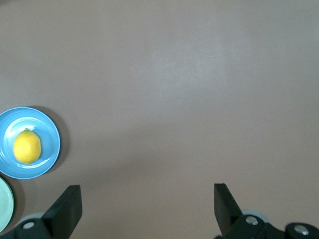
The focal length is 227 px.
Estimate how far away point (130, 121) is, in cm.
63.5
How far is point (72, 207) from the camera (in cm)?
13.3
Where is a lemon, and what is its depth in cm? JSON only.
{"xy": [26, 147], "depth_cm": 57.1}
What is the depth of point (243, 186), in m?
0.65
